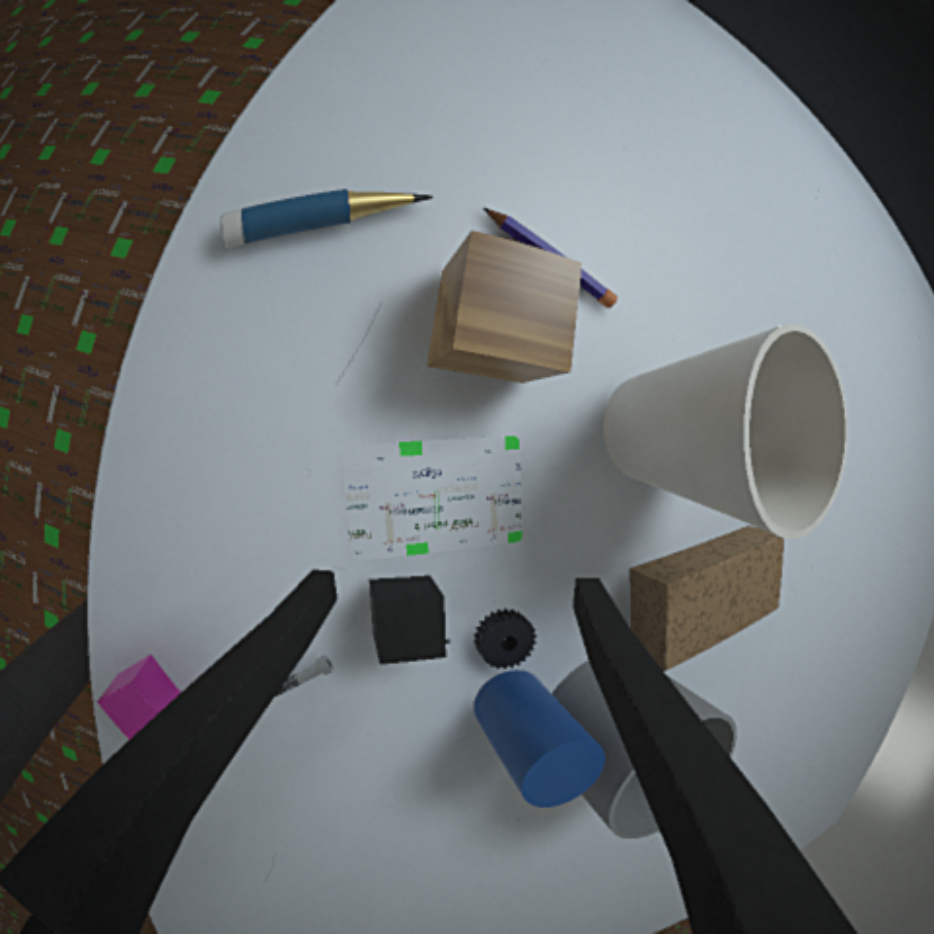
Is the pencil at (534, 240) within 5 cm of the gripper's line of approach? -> No
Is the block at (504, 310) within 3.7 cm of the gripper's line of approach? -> No
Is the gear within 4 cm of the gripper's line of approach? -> No
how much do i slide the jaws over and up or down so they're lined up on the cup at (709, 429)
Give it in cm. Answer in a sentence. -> The move is 9.0 cm to the right and 3.6 cm up.
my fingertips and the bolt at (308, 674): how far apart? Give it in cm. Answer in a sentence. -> It's 12.7 cm.
